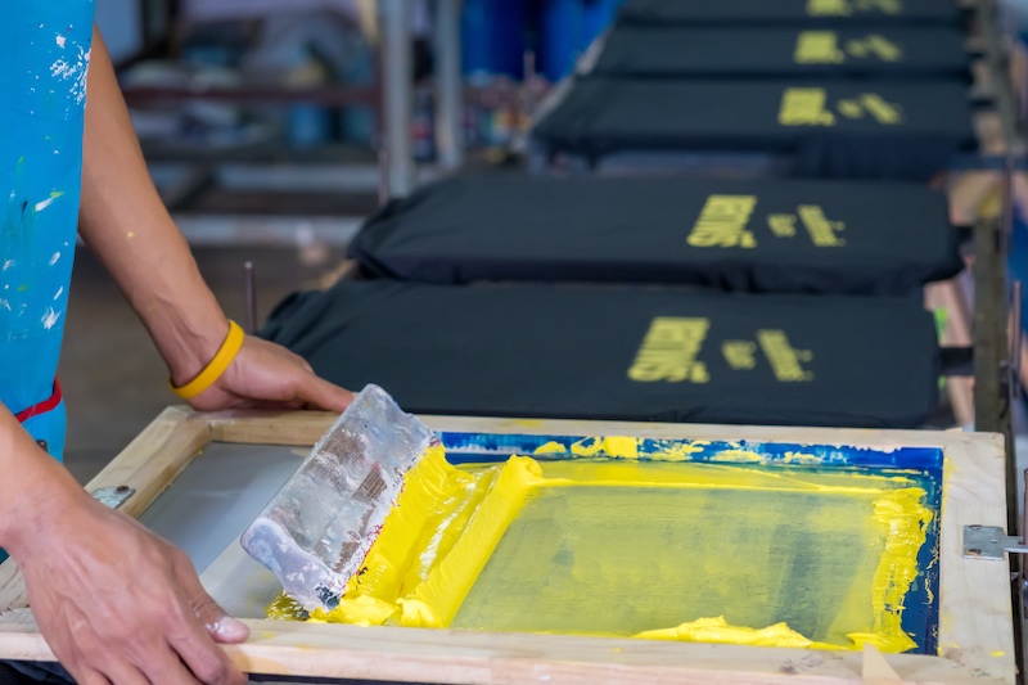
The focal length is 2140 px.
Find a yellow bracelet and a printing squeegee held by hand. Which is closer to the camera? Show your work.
Yellow bracelet: pixel (213, 365), depth ≈ 166.2 cm
Printing squeegee held by hand: pixel (338, 499), depth ≈ 145.5 cm
Compare the depths: 145.5 < 166.2
Answer: printing squeegee held by hand
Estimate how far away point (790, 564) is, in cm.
145.8
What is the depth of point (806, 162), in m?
2.464
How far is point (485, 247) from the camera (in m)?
2.110
